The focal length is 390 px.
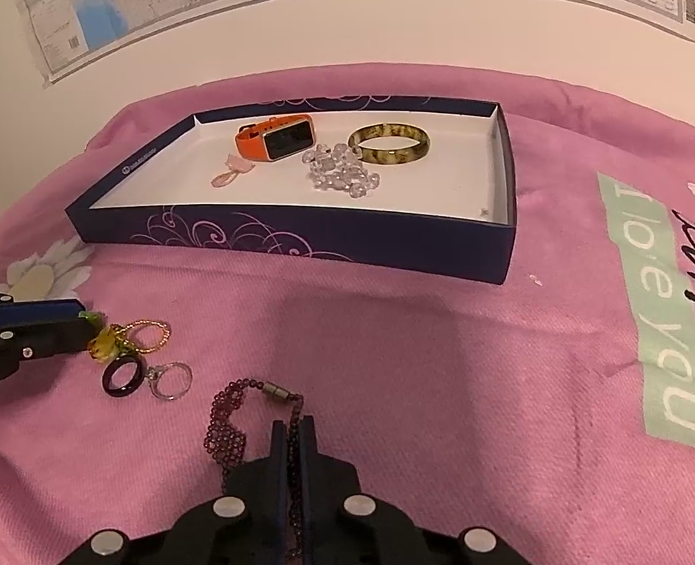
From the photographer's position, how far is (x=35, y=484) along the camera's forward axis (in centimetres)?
10.8

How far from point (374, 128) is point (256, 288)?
18.8cm

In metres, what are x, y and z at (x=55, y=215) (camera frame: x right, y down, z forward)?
(-0.295, -0.082, 0.314)

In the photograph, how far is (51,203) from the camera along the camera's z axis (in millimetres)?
345

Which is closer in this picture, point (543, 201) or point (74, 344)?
point (74, 344)

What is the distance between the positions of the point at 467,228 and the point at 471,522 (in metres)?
0.111

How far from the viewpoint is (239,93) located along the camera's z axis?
0.422 m

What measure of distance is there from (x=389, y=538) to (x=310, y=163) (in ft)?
0.859

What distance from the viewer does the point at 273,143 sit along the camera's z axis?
28.4 centimetres

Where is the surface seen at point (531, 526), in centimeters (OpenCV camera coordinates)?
(6.0, 7.0, 9.2)

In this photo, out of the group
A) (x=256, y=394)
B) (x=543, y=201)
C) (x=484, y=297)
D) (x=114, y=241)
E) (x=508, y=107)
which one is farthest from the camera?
(x=508, y=107)

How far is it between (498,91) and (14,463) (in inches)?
18.07

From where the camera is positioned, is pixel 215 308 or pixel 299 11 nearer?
pixel 215 308

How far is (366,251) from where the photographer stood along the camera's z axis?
18.2 centimetres

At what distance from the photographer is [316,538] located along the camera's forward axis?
0.205 ft

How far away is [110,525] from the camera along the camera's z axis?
0.324 ft

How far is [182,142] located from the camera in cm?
35.1

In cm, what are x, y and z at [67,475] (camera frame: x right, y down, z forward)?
(-11.3, 7.7, 11.3)

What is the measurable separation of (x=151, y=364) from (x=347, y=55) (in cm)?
37.5

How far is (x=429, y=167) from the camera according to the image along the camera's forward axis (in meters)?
0.258

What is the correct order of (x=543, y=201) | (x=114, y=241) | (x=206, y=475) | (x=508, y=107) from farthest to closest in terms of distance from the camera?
1. (x=508, y=107)
2. (x=114, y=241)
3. (x=543, y=201)
4. (x=206, y=475)

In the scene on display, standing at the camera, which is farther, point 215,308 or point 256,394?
point 215,308

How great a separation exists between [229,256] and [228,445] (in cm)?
11.4
